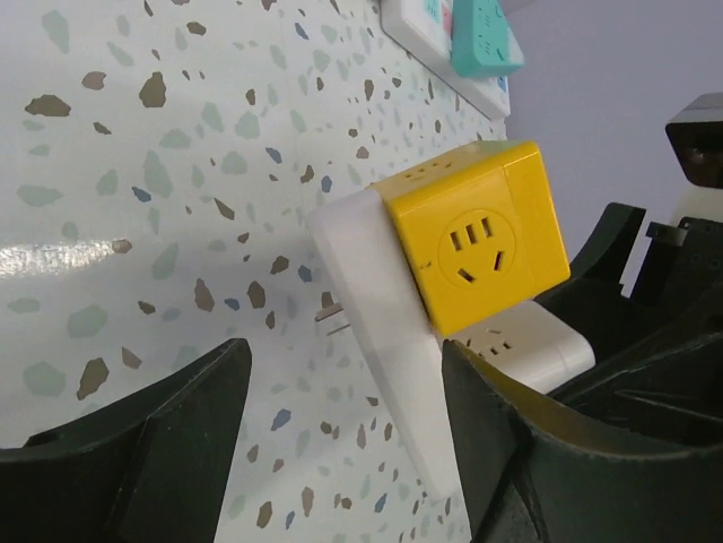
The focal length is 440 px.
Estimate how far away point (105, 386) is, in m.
0.220
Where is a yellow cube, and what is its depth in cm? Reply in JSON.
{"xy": [472, 209], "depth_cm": 15.8}
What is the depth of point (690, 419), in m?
0.182
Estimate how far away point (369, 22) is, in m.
0.442
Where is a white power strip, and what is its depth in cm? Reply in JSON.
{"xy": [418, 23], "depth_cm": 46.1}
